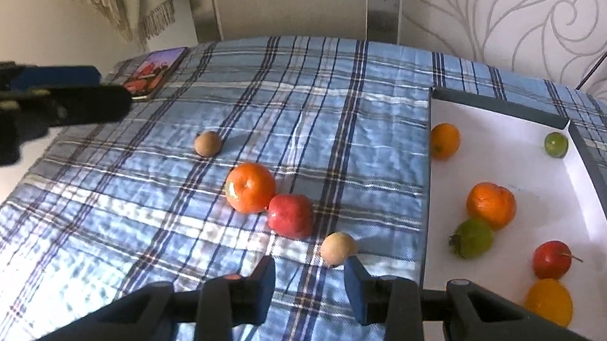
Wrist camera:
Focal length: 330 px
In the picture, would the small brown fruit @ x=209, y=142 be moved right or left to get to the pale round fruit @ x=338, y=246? right
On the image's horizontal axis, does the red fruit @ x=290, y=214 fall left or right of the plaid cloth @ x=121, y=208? right
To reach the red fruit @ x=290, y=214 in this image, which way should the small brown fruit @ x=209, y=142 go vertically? down
